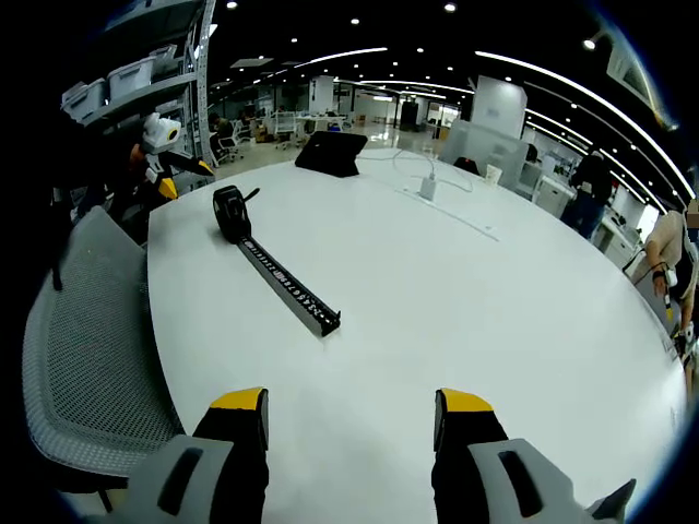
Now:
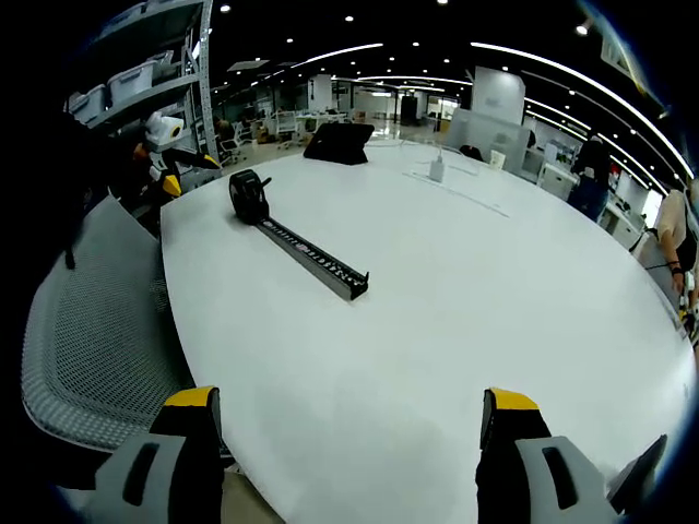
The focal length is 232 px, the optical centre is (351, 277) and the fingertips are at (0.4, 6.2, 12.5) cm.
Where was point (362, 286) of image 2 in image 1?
[333, 324]
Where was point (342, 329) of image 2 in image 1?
[311, 366]
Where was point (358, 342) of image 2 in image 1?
[326, 381]
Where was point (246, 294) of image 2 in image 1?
[223, 322]
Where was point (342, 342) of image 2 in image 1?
[310, 380]
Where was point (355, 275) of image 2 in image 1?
[327, 312]
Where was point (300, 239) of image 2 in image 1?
[278, 266]
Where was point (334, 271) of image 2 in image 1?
[308, 305]
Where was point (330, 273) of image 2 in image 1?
[303, 307]
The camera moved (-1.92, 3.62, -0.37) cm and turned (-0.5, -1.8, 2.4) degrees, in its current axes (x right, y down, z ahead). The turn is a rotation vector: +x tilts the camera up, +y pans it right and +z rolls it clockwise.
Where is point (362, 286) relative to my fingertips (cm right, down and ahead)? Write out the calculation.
Match in image 1: (333, 324)
Lens distortion: small
Corrected for the turn = (333, 324) rotated by (0.5, 1.8, -2.4) degrees = (342, 322)
Parallax in y = 322 - 286 = 36 px
Pixels from centre = 322 - 277 = 45 px
Depth = (focal length * move down - pixels from centre * move ahead) / parallax = (232 * 3.62 - 45 * (-0.37)) / 36 = (839.84 - (-16.65)) / 36 = 856.49 / 36 = 23.8 cm
Right of the camera = (x - centre x) * depth / focal length = (362 - 351) * 23.8 / 232 = 1.1 cm
Down from the camera = (y - centre y) * depth / focal length = (286 - 277) * 23.8 / 232 = 0.9 cm
Offset = (right, down, depth) - fingertips = (1.1, 0.9, 23.8) - (0.4, 6.2, 12.5) = (0.7, -5.3, 11.3) cm
Would the fingertips close on that exact spot? no
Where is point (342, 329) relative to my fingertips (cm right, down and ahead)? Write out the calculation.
Match in image 1: (311, 366)
Lens distortion: too large to triangulate
Depth by eye: about 21.1 cm
Right of the camera = (x - centre x) * depth / focal length = (342 - 351) * 21.1 / 232 = -0.8 cm
Down from the camera = (y - centre y) * depth / focal length = (329 - 277) * 21.1 / 232 = 4.7 cm
Offset = (right, down, depth) - fingertips = (-0.8, 4.7, 21.1) - (0.4, 6.2, 12.5) = (-1.2, -1.5, 8.6) cm
Would the fingertips close on that exact spot? no
